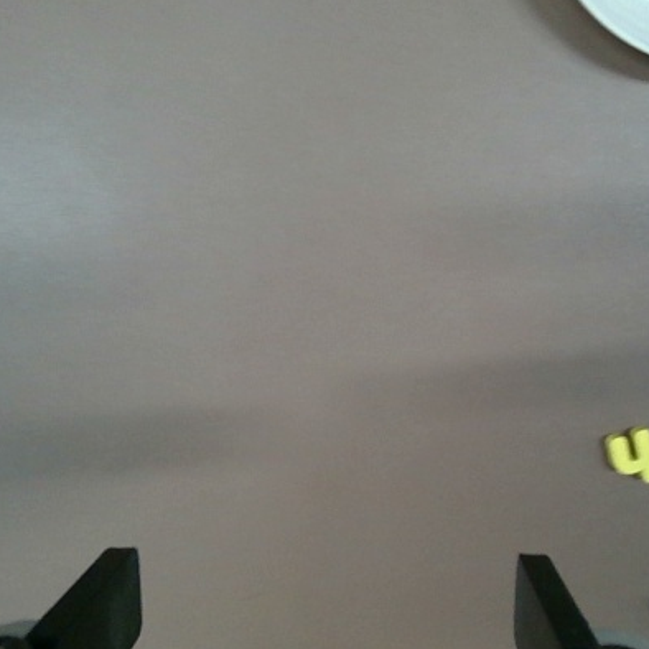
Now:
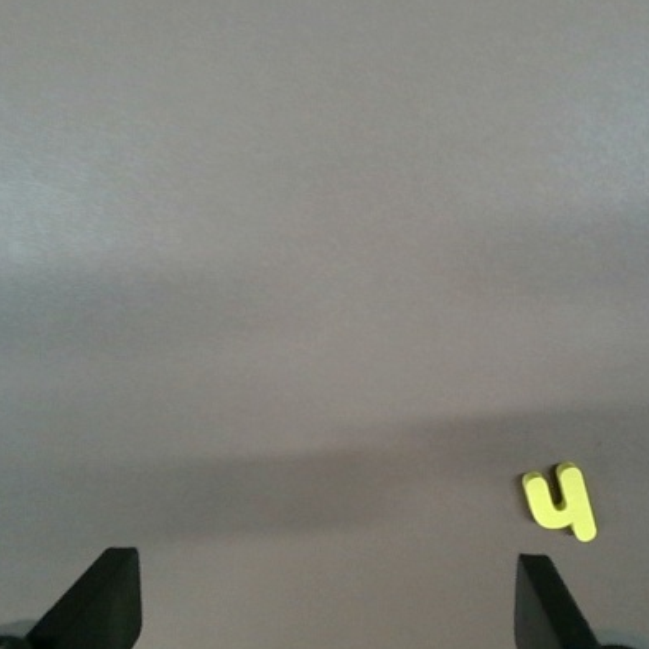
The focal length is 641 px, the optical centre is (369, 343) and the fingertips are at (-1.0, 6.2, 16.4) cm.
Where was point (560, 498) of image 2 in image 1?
[634, 452]
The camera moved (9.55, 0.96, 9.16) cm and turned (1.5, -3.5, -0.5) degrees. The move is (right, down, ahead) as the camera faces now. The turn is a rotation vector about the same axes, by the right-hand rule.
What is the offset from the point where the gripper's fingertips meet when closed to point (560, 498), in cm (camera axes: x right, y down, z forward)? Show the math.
Match in image 1: (634, 452)
Lens distortion: small
With the camera's turn undone = (634, 452) rotated by (-1.5, 3.5, 0.5) degrees = (681, 475)
Disparity in x = 681 - 560 = 121 px
Pixels from centre = 681 - 369 = 312 px
Depth = (focal length · move right - pixels from centre · move ahead) / disparity = (641 · 9.55 - 312 · 9.16) / 121 = (6121.55 - 2857.92) / 121 = 3263.63 / 121 = 27.0 cm
Right of the camera = (x - centre x) · depth / focal length = (560 - 369) · 27.0 / 641 = 8.0 cm
Down from the camera = (y - centre y) · depth / focal length = (498 - 343) · 27.0 / 641 = 6.5 cm
From the fingertips = (right, down, depth) - fingertips = (8.0, 6.5, 27.0) - (-1.0, 6.2, 16.4) = (9.0, 0.3, 10.6) cm
Between the fingers? no
